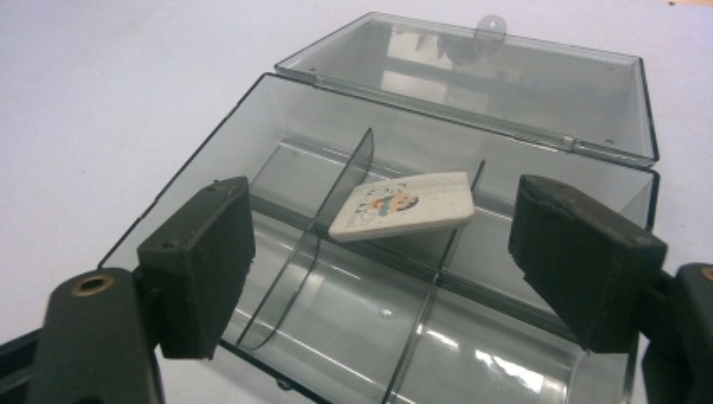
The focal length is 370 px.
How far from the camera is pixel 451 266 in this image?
16.9cm

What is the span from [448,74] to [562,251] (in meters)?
0.185

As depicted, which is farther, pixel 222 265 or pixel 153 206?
pixel 153 206

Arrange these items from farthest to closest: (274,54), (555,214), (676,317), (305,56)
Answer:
1. (274,54)
2. (305,56)
3. (555,214)
4. (676,317)

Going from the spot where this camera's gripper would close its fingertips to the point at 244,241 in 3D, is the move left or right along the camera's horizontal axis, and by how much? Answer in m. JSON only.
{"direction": "left", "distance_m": 0.036}

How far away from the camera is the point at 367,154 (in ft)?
0.631

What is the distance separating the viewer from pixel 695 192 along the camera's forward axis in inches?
6.87

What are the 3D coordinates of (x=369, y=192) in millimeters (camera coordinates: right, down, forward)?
(6, -4, 176)

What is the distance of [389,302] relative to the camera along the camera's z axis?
0.164 m

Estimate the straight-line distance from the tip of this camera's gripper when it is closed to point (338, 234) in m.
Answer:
0.037

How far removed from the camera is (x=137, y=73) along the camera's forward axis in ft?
0.944

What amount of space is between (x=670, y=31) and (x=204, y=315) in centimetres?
31.3

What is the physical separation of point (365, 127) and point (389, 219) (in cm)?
6.9

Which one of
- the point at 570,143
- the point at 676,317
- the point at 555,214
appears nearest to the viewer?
the point at 676,317

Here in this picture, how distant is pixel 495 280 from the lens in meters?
0.163

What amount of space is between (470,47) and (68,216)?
0.278 metres

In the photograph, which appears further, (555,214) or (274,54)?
(274,54)

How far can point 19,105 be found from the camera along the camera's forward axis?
0.942 feet

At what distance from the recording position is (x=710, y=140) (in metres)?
0.188

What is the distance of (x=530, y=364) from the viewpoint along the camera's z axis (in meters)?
0.144

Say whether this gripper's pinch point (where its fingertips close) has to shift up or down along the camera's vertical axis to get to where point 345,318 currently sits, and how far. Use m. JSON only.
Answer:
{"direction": "down", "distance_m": 0.046}

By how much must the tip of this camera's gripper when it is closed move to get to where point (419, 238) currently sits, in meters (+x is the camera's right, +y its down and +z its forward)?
(0.021, 0.010, 0.057)

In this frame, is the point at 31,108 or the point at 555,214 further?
the point at 31,108

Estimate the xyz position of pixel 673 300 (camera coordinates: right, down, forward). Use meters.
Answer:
(0.056, 0.017, 0.064)

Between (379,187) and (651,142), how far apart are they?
11.5cm

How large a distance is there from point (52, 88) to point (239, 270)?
319 mm

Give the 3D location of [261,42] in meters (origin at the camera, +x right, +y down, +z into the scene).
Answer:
(-0.074, -0.124, 0.284)
